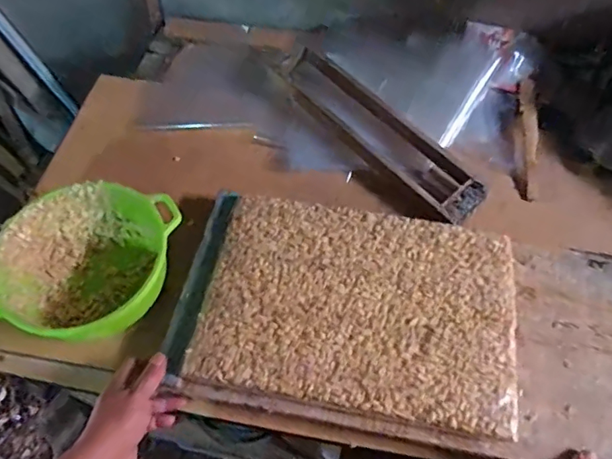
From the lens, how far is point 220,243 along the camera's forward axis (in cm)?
66.0

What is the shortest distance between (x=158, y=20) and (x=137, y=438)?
0.789 metres

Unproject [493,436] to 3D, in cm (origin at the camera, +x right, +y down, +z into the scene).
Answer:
(19.6, 21.6, 51.9)

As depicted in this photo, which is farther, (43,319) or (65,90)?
(65,90)

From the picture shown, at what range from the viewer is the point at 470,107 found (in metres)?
0.806

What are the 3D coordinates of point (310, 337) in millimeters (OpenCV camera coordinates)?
(5, 125, 575)

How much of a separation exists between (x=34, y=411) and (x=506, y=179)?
1436 mm

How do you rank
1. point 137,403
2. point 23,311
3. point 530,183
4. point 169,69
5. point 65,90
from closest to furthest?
point 137,403
point 23,311
point 530,183
point 169,69
point 65,90

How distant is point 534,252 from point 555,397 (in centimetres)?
19.0

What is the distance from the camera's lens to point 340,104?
0.833m

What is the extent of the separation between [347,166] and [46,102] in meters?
0.927

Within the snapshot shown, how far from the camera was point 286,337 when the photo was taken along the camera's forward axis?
575 millimetres

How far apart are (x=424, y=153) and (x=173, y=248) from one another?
41.7 cm

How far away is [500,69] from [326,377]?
601 mm

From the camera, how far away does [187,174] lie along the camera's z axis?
78.3 centimetres

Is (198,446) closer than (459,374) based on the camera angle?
No

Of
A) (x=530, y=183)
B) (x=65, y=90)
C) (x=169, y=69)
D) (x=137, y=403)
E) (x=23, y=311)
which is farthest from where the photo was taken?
(x=65, y=90)

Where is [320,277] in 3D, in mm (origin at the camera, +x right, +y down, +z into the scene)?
(18, 59, 615)

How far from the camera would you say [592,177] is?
0.744m

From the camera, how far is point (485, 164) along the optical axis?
0.770 metres

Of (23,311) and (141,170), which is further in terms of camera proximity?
(141,170)

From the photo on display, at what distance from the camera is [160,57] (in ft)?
3.148

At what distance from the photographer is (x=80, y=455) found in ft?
1.529
